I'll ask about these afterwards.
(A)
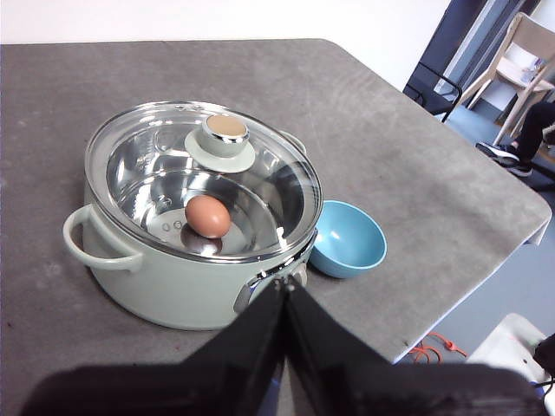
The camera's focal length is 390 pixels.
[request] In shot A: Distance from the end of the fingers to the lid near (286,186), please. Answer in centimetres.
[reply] Looks like 35.4cm.
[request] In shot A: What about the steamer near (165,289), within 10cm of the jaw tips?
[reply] no
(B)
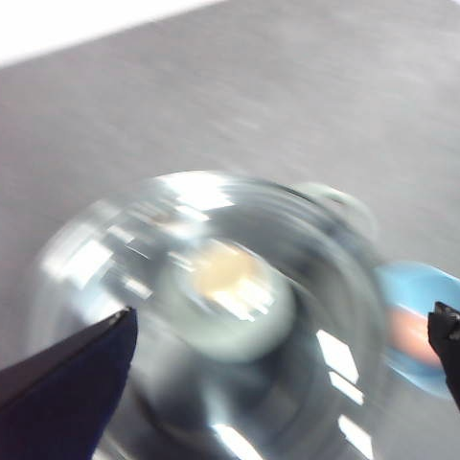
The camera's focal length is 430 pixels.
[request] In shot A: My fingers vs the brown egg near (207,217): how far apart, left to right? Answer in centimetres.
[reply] Estimate: 8.5cm to the left.
